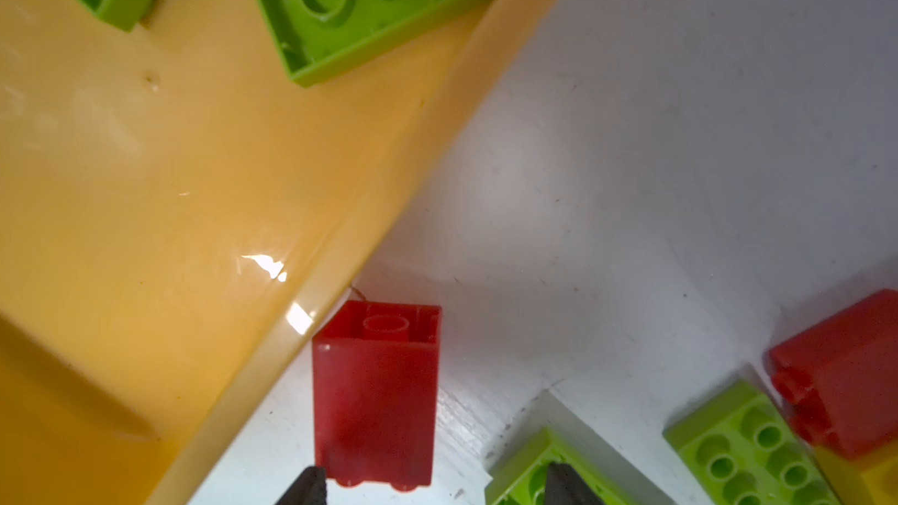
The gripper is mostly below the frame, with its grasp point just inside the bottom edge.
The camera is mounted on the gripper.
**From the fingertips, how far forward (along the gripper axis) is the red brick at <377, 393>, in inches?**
0.4 in

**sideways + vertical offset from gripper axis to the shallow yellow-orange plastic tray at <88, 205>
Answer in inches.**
left 4.3 in and up 2.1 in

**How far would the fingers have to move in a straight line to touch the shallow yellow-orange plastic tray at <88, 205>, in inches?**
5.2 in

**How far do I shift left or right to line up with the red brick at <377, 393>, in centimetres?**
left 1.5 cm

